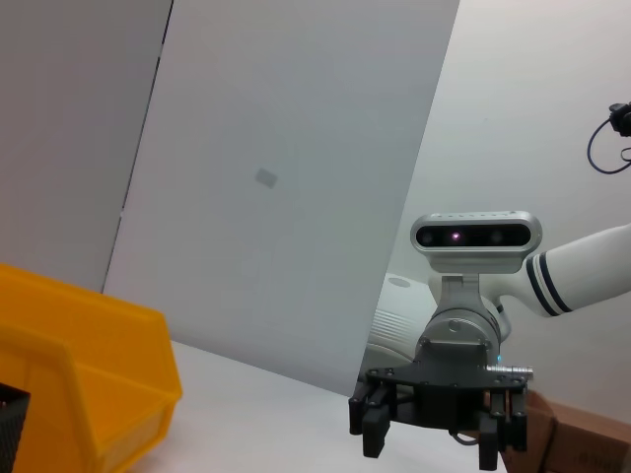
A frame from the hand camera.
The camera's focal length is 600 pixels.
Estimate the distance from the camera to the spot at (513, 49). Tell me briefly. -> About 100.2 in from the camera.
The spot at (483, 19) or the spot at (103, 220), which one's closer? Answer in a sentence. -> Pretty sure it's the spot at (103, 220).
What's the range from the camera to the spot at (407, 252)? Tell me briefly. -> 104.2 in or so.
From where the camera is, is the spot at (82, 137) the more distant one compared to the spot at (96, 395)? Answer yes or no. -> yes
